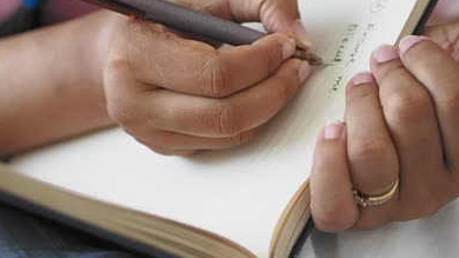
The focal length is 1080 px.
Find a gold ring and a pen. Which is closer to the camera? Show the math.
Gold ring: at (374, 198), depth ~ 44.1 cm
Pen: at (150, 8), depth ~ 48.6 cm
Compare the depths: 44.1 < 48.6
Answer: gold ring
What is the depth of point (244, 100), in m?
0.47
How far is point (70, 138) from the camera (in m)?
0.55
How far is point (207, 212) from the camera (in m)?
0.47
